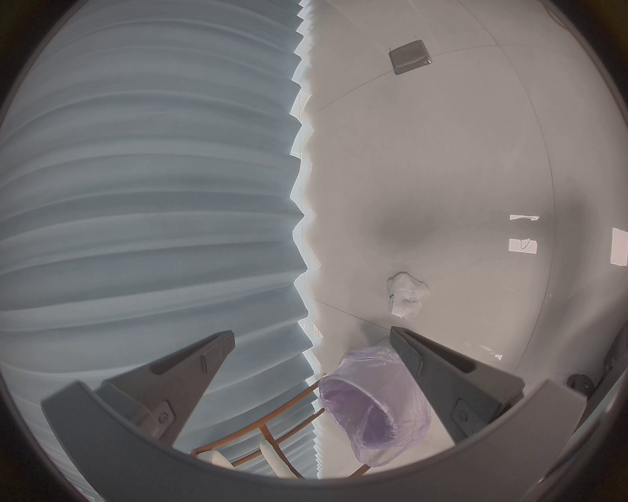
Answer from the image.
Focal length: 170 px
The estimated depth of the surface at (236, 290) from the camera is 55.8 centimetres.
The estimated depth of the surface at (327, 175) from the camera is 55.0 centimetres.
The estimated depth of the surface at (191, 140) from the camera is 35.8 centimetres.
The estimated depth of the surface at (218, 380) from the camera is 45.8 centimetres.
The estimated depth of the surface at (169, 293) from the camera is 36.8 centimetres.
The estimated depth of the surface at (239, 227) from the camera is 53.0 centimetres.
